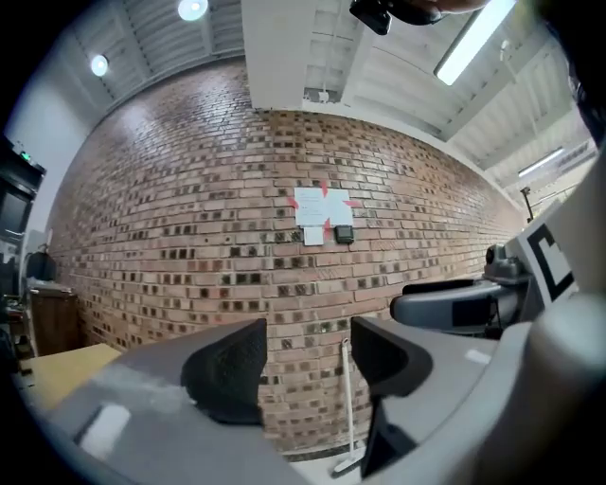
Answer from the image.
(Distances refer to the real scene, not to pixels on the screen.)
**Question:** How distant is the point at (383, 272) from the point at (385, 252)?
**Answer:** About 109mm

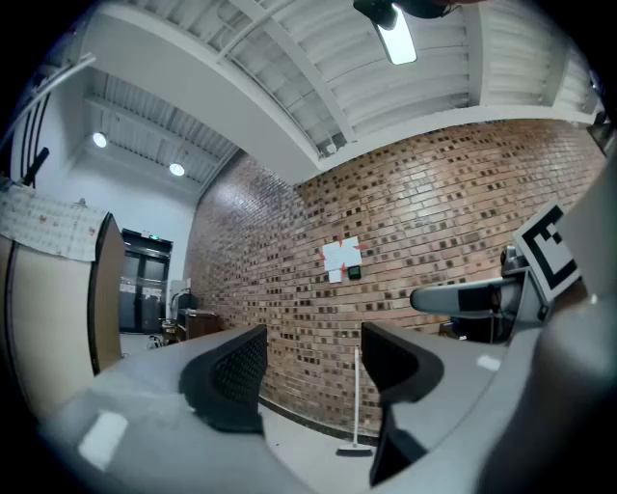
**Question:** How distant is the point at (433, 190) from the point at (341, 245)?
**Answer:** About 779mm

